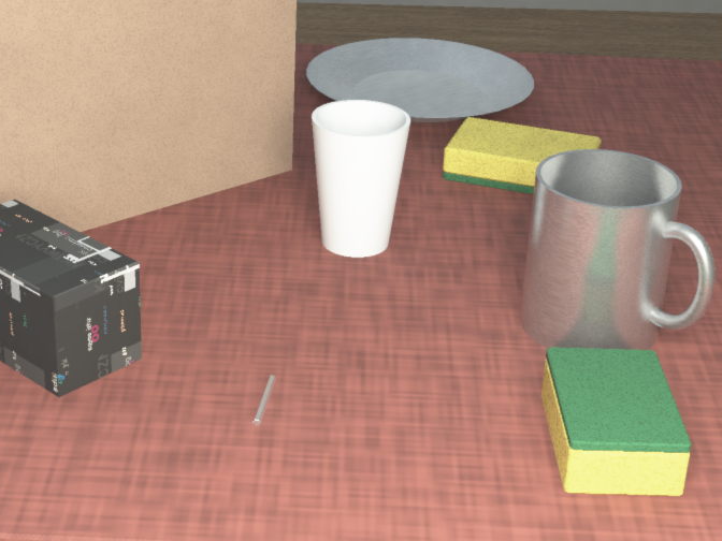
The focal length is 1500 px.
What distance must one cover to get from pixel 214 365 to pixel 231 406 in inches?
1.89

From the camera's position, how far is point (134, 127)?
3.574 feet

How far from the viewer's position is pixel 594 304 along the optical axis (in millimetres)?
947

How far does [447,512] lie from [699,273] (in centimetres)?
23.6

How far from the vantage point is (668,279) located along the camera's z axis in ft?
3.507

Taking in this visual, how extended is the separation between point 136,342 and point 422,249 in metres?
0.253

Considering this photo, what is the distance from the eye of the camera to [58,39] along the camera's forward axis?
1.018 metres

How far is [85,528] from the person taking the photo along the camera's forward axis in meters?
0.787

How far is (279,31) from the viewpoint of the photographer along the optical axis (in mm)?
1145

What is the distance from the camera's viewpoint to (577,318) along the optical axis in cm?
95.4

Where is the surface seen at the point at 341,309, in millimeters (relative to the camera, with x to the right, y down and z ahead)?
(-13, 26, 1008)

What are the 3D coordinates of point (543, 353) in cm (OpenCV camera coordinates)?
(11.7, 5.3, 96.9)

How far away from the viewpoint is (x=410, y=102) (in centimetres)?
134.1

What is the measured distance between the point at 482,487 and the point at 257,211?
0.373 meters

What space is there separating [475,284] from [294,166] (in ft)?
0.763

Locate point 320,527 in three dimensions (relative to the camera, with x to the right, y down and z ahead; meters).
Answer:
(-0.021, 0.137, 0.797)

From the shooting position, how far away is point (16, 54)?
1.001 metres
